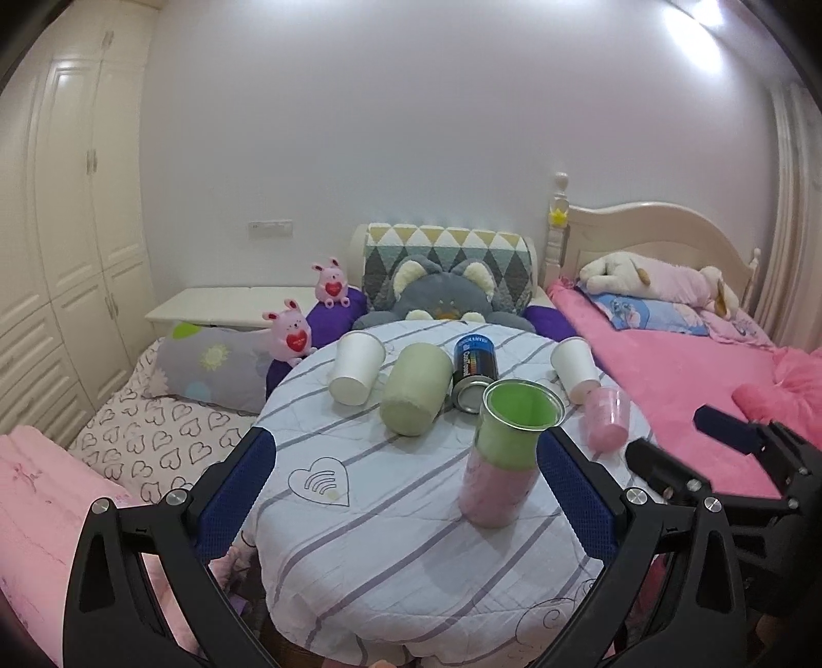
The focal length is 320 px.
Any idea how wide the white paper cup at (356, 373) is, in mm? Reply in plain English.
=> Measured across, the white paper cup at (356, 373) comes to 61 millimeters.
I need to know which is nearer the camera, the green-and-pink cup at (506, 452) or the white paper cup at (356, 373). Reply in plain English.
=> Of the green-and-pink cup at (506, 452) and the white paper cup at (356, 373), nearest the camera position is the green-and-pink cup.
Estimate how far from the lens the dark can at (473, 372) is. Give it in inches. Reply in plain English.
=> Measured from the camera, the dark can at (473, 372) is 15.1 inches away.
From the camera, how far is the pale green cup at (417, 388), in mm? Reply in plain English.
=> The estimated depth of the pale green cup at (417, 388) from the camera is 349 millimeters.
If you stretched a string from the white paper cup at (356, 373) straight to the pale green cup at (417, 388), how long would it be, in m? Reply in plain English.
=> Between the white paper cup at (356, 373) and the pale green cup at (417, 388), the distance is 0.083 meters.
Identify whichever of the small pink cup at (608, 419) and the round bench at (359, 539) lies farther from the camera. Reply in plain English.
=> Of the small pink cup at (608, 419) and the round bench at (359, 539), the camera is farther from the small pink cup.
